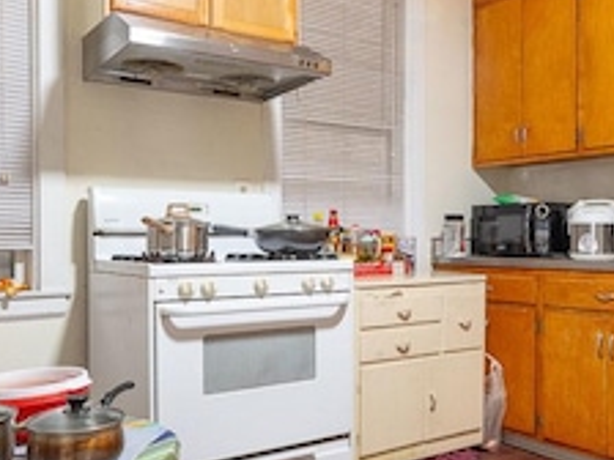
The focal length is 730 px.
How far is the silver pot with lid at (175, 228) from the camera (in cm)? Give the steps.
Edges: (143, 225), (211, 225)
Actual span ≈ 23.8 cm
Span in the image = 211 - 143 = 68 px
Depth = focal length × actual span / span in the image = 730 × 23.8 / 68 = 255.5 cm
